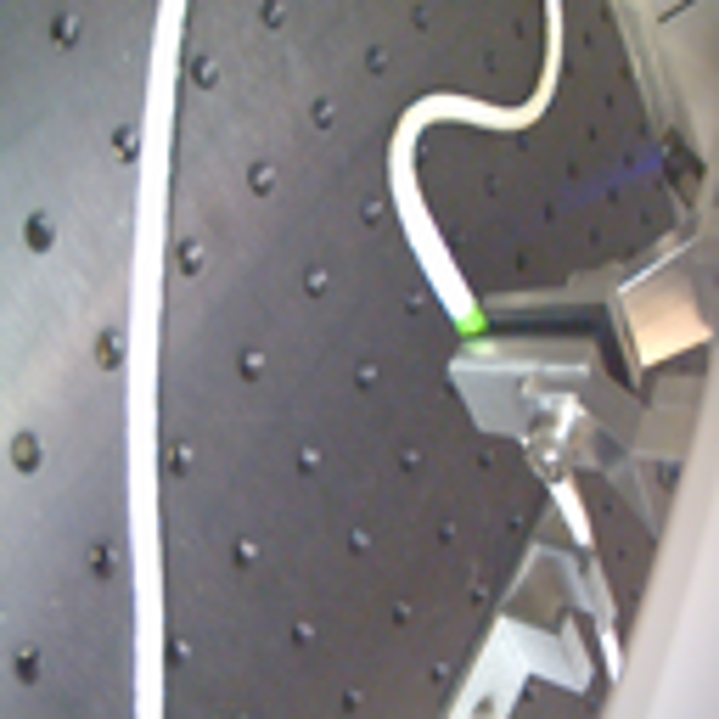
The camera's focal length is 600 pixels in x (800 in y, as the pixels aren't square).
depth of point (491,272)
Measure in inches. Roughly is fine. 8 in
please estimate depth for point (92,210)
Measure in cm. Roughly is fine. 12 cm
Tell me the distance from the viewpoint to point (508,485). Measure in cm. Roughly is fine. 20 cm
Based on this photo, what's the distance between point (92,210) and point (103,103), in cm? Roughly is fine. 2 cm
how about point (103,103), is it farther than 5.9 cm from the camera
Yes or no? Yes
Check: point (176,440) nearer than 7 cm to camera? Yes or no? No
